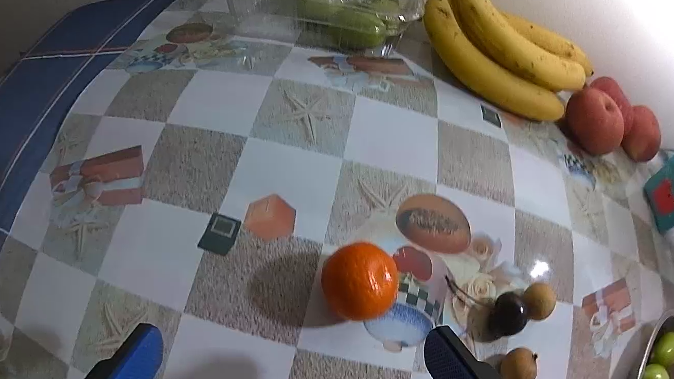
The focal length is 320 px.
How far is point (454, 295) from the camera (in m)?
0.17
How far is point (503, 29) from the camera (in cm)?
18.5
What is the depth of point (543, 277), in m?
0.17
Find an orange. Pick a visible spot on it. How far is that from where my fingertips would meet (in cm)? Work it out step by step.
Where the fingertips would meet: pixel (290, 315), depth ≈ 13.1 cm
Orange: pixel (358, 281), depth ≈ 14.2 cm
Ahead = object depth - fingertip depth = 14.2 - 13.1 = 1.1 cm
Right of the fingertips ≈ 3.1 cm
Down from the fingertips ≈ -1.3 cm
Distance = √(ahead² + right² + down²) = √(1.1² + 3.1² + (-1.3)²) = 3.5 cm
